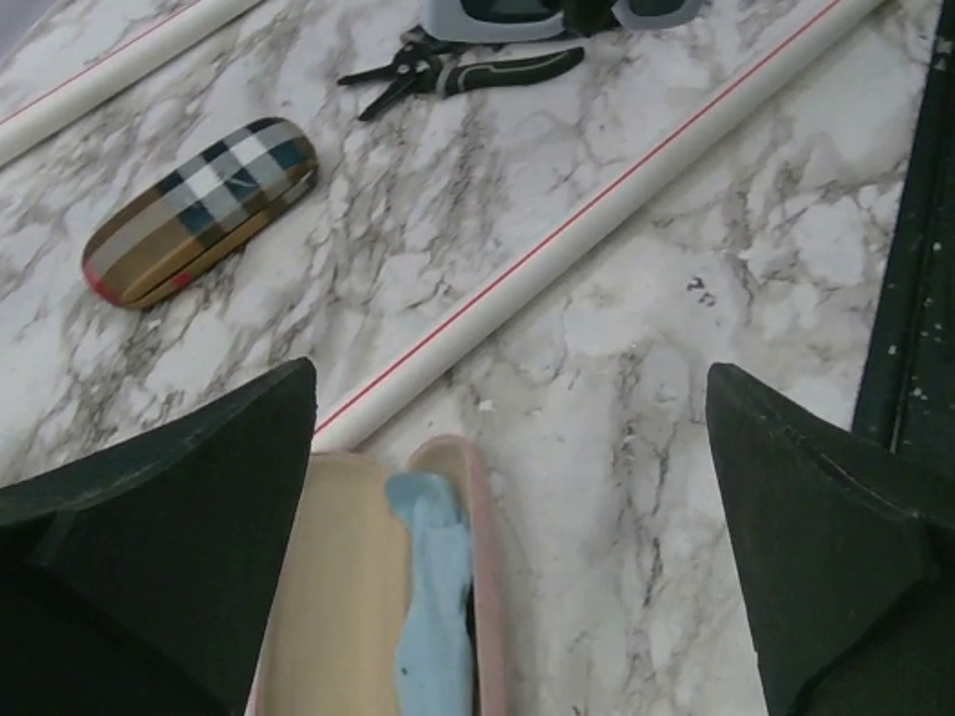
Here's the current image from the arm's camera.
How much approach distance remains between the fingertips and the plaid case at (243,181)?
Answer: around 25.1 cm
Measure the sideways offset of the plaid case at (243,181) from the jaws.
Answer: 17.8 cm to the left
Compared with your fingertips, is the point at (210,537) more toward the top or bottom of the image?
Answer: bottom
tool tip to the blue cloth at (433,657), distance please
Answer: around 20.3 cm
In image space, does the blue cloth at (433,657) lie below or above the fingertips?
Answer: below
